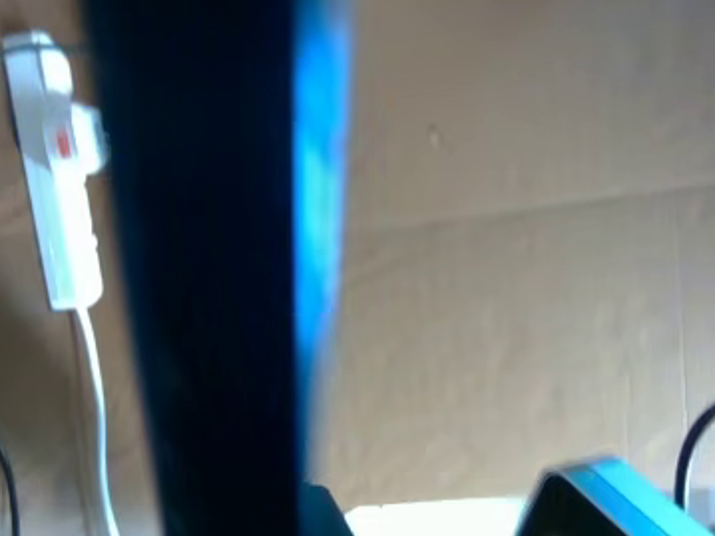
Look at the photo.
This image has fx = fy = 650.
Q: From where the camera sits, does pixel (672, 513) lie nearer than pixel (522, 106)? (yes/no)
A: yes
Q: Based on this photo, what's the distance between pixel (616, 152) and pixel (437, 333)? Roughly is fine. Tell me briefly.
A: Pixel (616, 152) and pixel (437, 333) are 0.33 meters apart.
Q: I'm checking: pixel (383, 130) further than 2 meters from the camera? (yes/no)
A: no
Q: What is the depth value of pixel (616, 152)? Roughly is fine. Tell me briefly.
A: From the lens, pixel (616, 152) is about 0.90 meters away.
